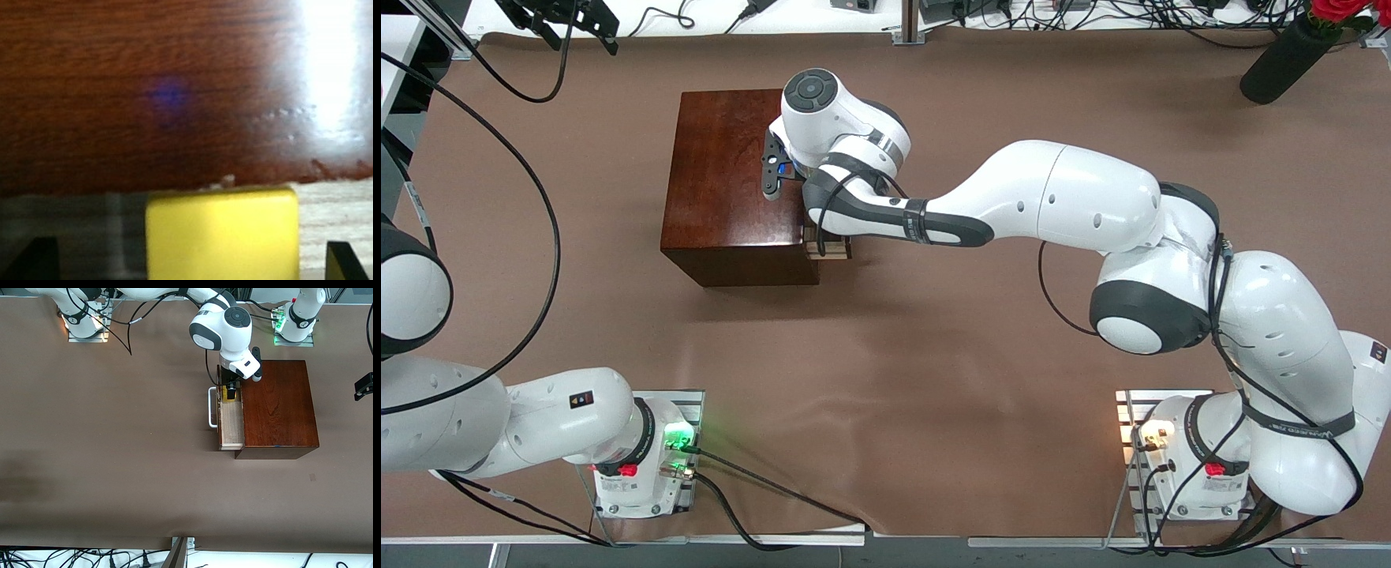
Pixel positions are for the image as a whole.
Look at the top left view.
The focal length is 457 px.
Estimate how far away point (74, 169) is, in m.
0.103
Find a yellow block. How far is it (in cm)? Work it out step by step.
Location: (224, 263)
Opposite edges: (147, 271), (299, 261)
Size in the image = sqrt((299 - 147)^2 + (271 - 261)^2) = 152 px
Actual size: about 5.1 cm
Depth = focal length * actual size / size in the image = 457 * 5.1 / 152 = 15.3 cm
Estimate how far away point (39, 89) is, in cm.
10.2
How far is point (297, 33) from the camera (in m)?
0.105
